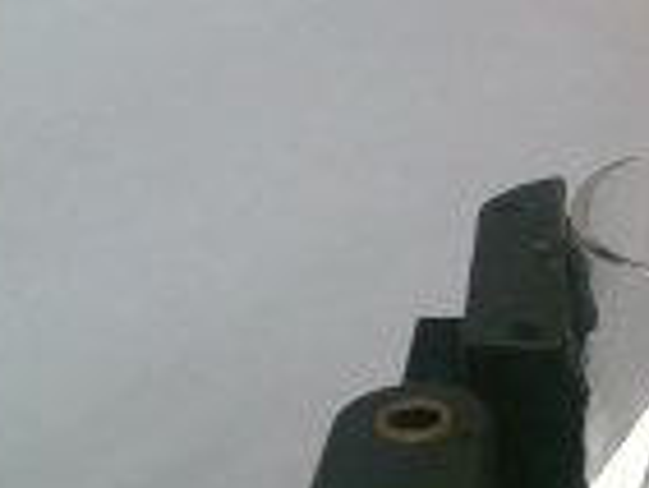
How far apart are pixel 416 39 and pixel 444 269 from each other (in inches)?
4.05

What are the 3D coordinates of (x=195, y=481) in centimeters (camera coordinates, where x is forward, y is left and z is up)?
(22.4, 2.6, -5.1)

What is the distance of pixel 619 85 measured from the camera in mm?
317

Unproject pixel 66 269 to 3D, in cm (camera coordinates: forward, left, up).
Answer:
(26.7, 6.2, -0.6)

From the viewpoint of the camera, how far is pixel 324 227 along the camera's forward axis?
0.903 ft

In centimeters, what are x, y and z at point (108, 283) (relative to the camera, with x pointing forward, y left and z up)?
(26.4, 5.1, -1.0)

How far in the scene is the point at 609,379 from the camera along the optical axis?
0.090 meters

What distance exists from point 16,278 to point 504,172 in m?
0.131

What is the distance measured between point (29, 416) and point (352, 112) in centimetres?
12.8

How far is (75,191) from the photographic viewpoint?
28.7 cm

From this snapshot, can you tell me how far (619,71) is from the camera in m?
0.322

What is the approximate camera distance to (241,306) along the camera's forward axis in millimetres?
258

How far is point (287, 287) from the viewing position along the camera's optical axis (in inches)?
10.29

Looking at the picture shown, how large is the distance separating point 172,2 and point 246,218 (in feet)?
0.345

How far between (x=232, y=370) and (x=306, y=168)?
0.236 ft

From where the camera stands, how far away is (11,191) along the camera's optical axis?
0.288 meters

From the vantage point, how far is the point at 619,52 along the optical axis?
1.077 ft

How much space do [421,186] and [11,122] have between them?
0.383 ft
